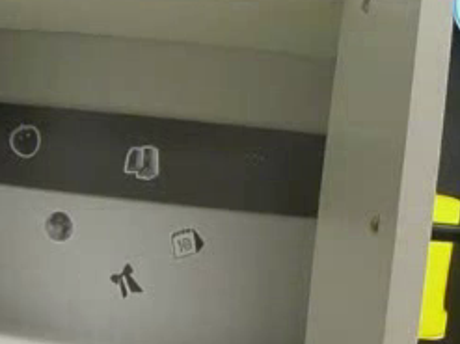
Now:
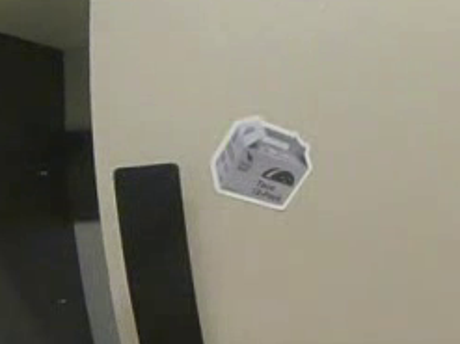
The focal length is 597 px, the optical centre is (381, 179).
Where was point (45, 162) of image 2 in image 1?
out of view
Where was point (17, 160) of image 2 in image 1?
out of view
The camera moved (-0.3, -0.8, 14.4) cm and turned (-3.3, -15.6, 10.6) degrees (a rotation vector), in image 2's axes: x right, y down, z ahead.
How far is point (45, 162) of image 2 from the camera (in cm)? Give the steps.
Match in image 1: out of view, so can't triangulate
Estimated depth: about 60.9 cm
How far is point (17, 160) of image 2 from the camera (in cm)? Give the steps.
Match in image 1: out of view, so can't triangulate
Estimated depth: about 55.0 cm
